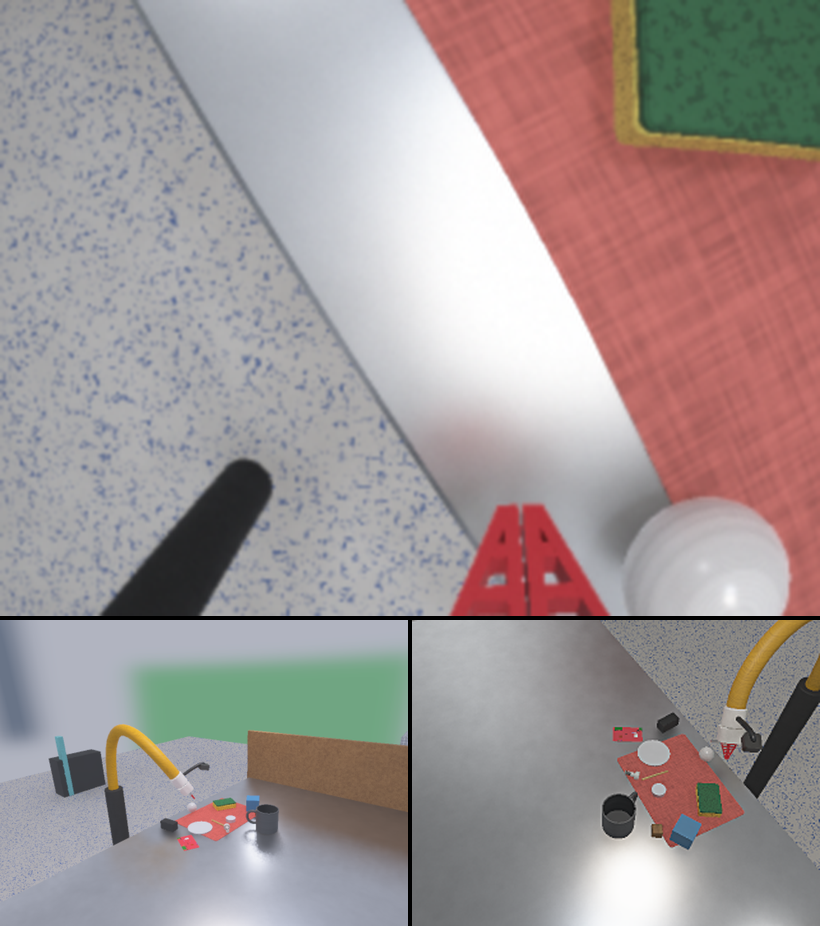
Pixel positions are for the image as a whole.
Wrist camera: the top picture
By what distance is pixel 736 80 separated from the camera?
123 millimetres

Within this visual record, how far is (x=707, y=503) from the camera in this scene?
137mm

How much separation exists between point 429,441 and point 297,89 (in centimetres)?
8.8

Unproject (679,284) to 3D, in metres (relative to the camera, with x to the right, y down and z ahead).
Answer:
(0.063, -0.006, 0.153)

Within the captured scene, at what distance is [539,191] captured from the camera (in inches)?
5.99

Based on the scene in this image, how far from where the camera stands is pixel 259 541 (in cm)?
108.5

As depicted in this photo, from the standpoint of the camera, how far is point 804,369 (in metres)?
0.154

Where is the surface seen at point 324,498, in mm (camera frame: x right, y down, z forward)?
(-139, 302, 1073)

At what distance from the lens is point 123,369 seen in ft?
3.493

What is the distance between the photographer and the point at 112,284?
1.052 metres

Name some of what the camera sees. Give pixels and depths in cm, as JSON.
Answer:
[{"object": "ball", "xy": [705, 580], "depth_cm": 12.3}]

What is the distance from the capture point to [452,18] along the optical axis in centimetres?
14.9
